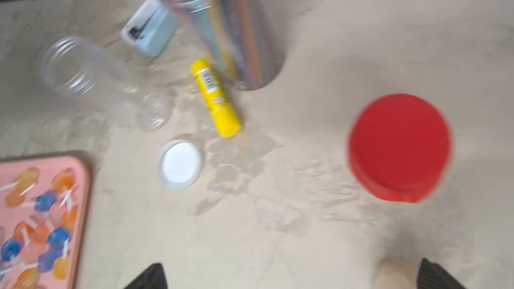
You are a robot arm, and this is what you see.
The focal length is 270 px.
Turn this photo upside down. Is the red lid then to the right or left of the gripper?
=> Left
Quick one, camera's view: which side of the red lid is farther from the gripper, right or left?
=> Right
